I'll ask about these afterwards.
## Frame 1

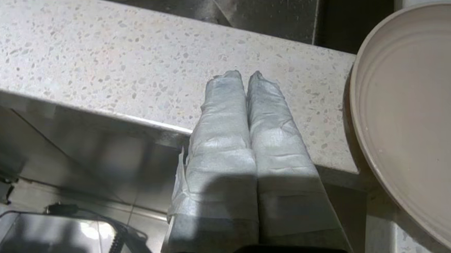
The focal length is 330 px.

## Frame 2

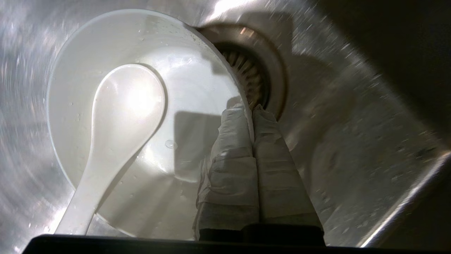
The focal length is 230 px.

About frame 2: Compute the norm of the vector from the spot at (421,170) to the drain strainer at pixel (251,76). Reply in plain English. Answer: A straight line from the spot at (421,170) to the drain strainer at pixel (251,76) would be 8.7 inches long.
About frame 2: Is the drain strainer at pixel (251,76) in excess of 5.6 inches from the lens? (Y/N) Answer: Y
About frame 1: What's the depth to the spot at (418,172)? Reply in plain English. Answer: The spot at (418,172) has a depth from the camera of 9.2 inches.
